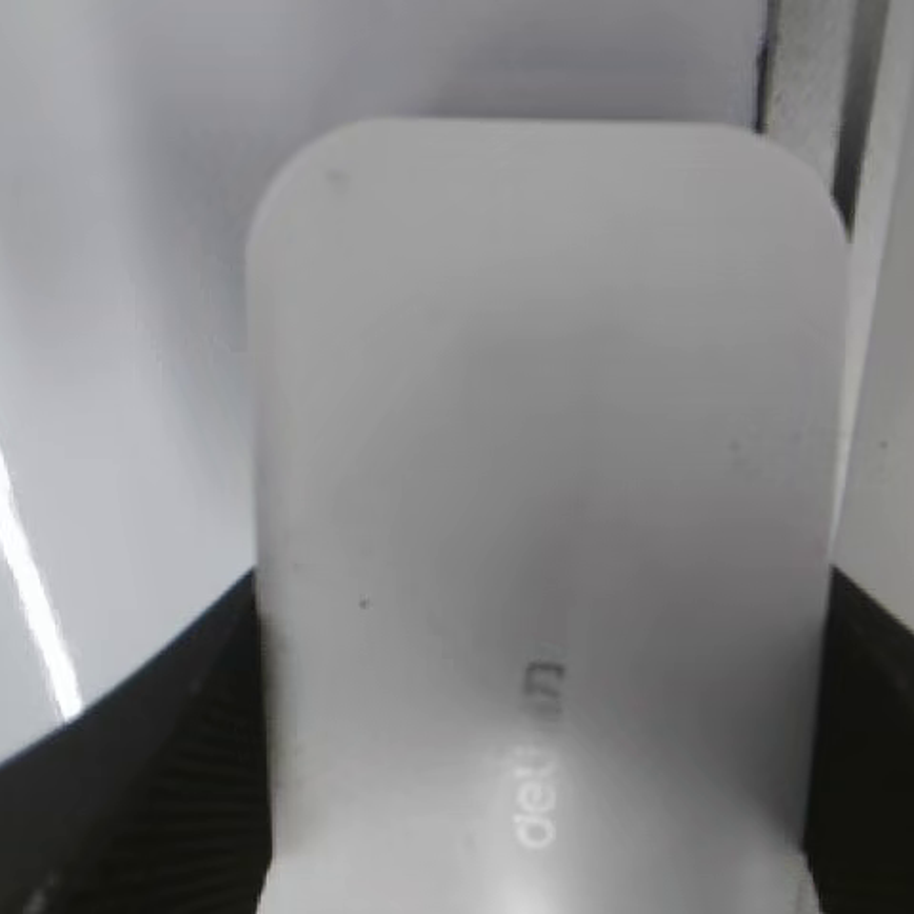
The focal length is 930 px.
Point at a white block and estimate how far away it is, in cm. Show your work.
Location: (541, 516)
Edge pixels: (259, 516), (829, 516)
Apparent span = 829 − 259 = 570 px
Actual span ≈ 6.1 cm
Depth = focal length × actual span / apparent span = 930 × 6.1 / 570 = 10.0 cm
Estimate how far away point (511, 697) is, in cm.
10.2
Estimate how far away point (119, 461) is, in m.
0.14
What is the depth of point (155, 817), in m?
0.07
